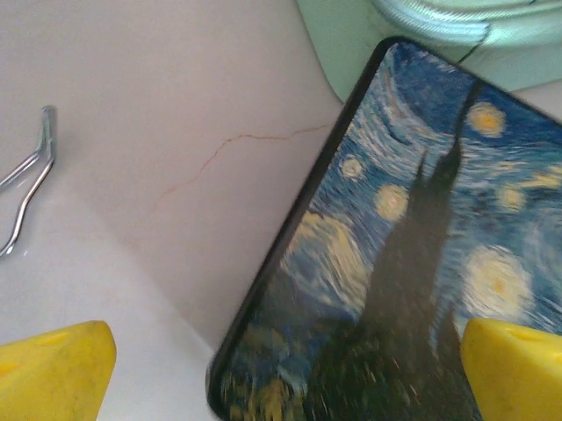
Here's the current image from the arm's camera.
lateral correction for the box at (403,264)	right
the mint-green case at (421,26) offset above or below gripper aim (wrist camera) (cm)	8.0 up
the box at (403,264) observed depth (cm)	12.7
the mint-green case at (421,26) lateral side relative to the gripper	right
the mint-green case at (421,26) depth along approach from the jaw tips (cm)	11.1
